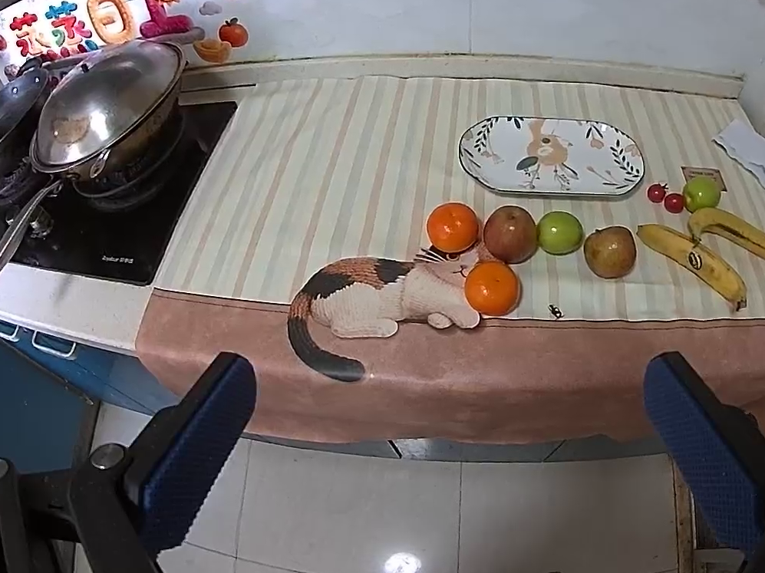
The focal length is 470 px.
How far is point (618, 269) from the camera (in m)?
0.547
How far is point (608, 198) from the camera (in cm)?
65.8
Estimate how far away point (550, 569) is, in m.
0.932
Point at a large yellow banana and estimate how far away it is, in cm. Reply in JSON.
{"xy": [668, 241], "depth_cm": 58.0}
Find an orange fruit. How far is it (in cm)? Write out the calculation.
Pixel: (451, 224)
Edge pixels: (427, 227), (479, 227)
Apparent size = 479 - 427 = 52 px
Physical size ~ 6.5 cm
Depth = focal length * physical size / apparent size = 470 * 6.5 / 52 = 58.8 cm
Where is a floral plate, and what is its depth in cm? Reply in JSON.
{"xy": [515, 155], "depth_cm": 70.3}
